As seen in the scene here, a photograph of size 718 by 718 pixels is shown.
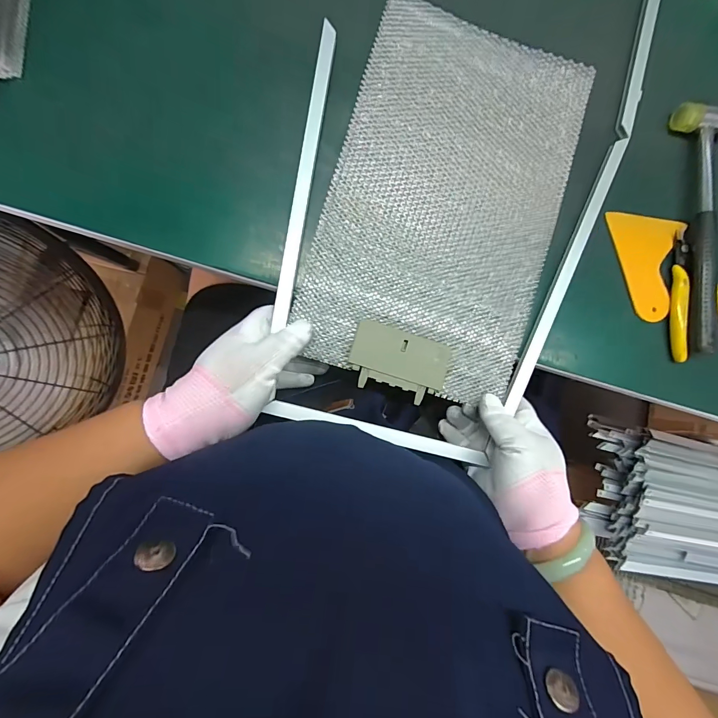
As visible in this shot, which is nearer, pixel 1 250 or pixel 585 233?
pixel 585 233

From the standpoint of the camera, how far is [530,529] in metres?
0.275

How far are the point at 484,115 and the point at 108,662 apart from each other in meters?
0.431

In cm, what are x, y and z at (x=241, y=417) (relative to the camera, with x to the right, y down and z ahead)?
(-8.2, 4.2, 27.8)

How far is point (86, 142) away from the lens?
0.341m

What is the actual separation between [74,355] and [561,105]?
0.761m

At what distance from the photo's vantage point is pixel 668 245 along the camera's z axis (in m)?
0.351

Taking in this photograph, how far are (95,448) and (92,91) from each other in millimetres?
291

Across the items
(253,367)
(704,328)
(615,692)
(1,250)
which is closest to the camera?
(615,692)

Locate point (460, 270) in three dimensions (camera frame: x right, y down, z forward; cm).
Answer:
(9.3, -8.0, 33.9)

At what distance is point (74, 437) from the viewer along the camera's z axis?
0.855 feet

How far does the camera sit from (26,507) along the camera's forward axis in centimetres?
24.4

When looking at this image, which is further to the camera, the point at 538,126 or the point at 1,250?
the point at 1,250

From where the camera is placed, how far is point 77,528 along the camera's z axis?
0.580 ft

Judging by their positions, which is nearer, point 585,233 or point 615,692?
point 615,692

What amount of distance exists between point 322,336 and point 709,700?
1050mm

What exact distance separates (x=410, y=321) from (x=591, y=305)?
172mm

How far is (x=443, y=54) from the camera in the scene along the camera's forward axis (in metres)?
0.341

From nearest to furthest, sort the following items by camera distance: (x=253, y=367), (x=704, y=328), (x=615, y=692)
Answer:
(x=615, y=692) → (x=253, y=367) → (x=704, y=328)

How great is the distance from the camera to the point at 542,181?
13.25 inches

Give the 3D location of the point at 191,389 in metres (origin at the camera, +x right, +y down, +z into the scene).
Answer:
(-0.114, 0.021, 0.273)

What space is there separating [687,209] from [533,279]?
181 millimetres

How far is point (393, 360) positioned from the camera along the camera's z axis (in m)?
0.329
